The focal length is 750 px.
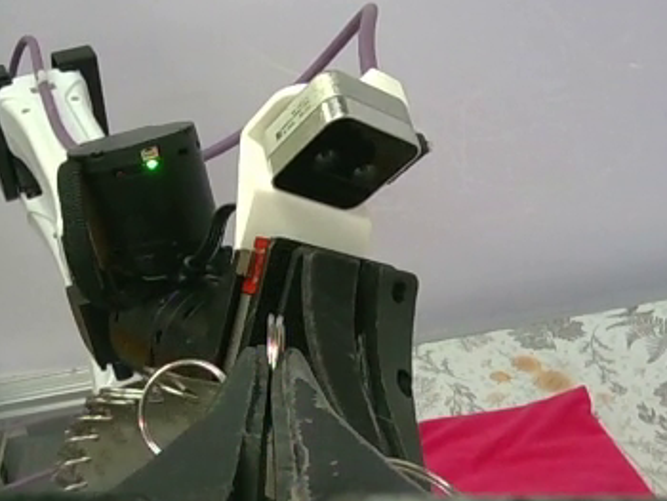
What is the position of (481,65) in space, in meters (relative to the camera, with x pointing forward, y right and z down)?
(0.832, 0.159, -0.201)

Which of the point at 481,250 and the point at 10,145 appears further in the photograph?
the point at 481,250

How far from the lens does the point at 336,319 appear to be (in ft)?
0.80

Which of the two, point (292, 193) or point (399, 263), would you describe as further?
point (399, 263)

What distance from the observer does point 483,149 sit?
0.88 meters

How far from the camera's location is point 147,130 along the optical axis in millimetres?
313

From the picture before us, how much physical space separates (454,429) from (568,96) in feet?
1.33

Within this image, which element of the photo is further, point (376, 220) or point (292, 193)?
point (376, 220)

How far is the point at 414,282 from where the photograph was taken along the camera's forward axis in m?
0.28

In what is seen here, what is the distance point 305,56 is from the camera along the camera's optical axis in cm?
78.7

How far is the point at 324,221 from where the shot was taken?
0.895 ft

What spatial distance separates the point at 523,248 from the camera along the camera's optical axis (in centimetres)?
94.3

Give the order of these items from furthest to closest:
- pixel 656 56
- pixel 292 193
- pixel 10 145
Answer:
pixel 656 56 > pixel 10 145 > pixel 292 193

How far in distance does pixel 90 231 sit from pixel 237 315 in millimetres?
89

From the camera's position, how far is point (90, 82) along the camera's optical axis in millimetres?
523

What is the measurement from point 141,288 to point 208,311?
61mm

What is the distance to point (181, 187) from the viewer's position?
0.982 ft

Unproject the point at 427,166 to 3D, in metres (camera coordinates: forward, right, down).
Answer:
(0.868, 0.106, -0.095)

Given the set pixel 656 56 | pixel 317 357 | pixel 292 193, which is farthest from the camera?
pixel 656 56

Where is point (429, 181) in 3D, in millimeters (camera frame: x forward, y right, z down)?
(877, 110, -79)

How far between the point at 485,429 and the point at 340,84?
0.54m

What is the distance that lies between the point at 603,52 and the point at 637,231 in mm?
241

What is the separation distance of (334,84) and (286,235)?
0.177 ft
